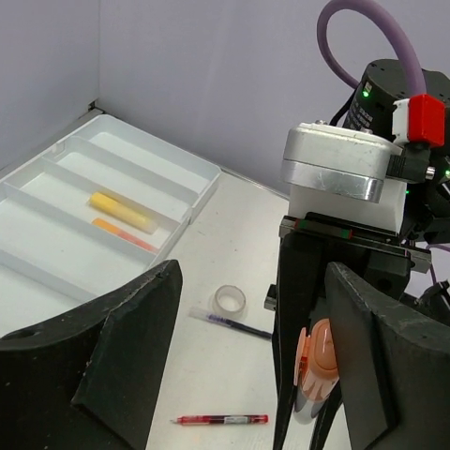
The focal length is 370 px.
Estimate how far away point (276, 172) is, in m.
0.830
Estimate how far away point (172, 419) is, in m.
0.443
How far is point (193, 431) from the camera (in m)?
0.442
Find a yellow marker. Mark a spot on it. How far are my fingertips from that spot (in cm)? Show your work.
Where the fingertips would meet: at (251, 270), depth ≈ 14.9 cm
Yellow marker: at (101, 202), depth ≈ 60.5 cm
Forward = object depth - fingertip depth = 60.5 - 14.9 = 45.6 cm
Right of the fingertips ≈ -26.4 cm
Down from the fingertips ≈ -6.0 cm
Total distance = √(forward² + right² + down²) = √(45.6² + (-26.4)² + (-6.0)²) = 53.0 cm
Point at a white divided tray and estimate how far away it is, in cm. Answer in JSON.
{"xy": [43, 262], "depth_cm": 52.0}
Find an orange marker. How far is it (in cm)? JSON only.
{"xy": [97, 222], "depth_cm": 57.5}
